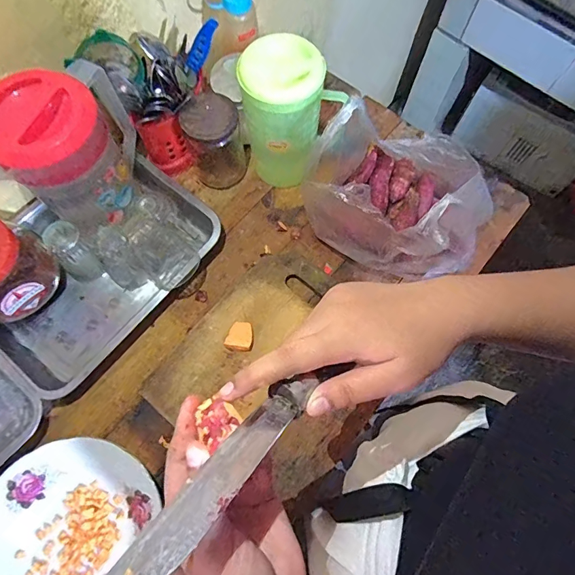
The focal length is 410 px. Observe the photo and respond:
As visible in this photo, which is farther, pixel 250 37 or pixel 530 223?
pixel 530 223

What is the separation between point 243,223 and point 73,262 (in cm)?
25.8

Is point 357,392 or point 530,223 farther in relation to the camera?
point 530,223

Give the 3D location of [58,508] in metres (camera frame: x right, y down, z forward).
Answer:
(-0.290, 0.279, 0.518)

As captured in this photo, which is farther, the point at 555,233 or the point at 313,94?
the point at 555,233

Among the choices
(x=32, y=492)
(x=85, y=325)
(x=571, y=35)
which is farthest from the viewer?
(x=571, y=35)

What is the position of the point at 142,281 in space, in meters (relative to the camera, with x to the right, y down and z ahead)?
(-0.222, -0.009, 0.626)

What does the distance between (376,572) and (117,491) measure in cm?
33.6

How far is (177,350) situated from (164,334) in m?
0.035

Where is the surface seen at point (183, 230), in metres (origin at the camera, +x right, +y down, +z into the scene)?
(-0.150, -0.082, 0.589)

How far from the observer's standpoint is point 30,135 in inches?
17.12

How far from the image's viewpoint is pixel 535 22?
1057 millimetres

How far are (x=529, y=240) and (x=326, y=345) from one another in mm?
1737

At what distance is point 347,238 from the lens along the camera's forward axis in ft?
1.932

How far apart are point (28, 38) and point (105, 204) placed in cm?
20.6

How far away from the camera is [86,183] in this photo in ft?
1.667

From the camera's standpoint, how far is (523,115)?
1351mm

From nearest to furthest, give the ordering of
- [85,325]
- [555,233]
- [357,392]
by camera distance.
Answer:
[357,392] → [85,325] → [555,233]

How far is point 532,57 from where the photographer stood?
1.118 metres

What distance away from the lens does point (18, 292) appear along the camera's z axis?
535 mm

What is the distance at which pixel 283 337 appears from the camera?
0.580 metres

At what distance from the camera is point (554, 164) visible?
1.433m

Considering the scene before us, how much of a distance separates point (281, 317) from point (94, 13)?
46.6 centimetres
